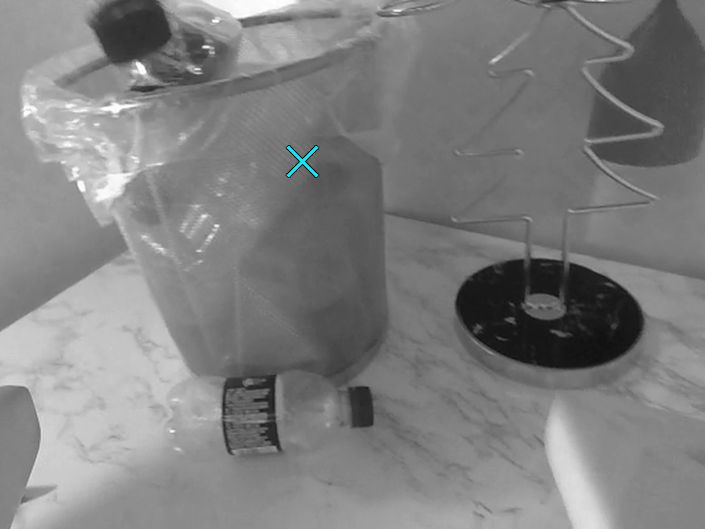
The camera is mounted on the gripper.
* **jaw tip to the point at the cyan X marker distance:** 25 centimeters
